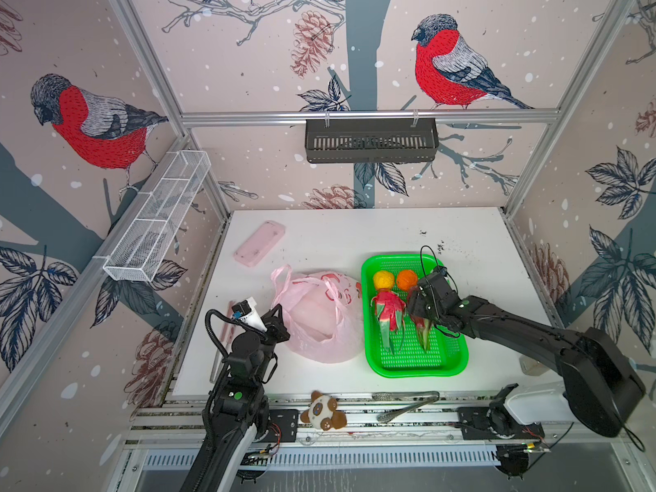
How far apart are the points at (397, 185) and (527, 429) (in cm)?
87.2
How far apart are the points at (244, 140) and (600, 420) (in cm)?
113.7
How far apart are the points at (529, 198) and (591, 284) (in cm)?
44.9
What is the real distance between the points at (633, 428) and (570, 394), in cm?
51.1
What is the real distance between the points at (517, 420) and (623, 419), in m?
0.242
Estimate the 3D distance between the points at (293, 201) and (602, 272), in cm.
106.1
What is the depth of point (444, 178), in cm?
118.9
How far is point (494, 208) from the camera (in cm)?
126.0
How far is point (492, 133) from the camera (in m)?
1.036
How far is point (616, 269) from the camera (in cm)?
75.3
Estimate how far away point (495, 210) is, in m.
1.259
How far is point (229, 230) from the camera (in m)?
1.203
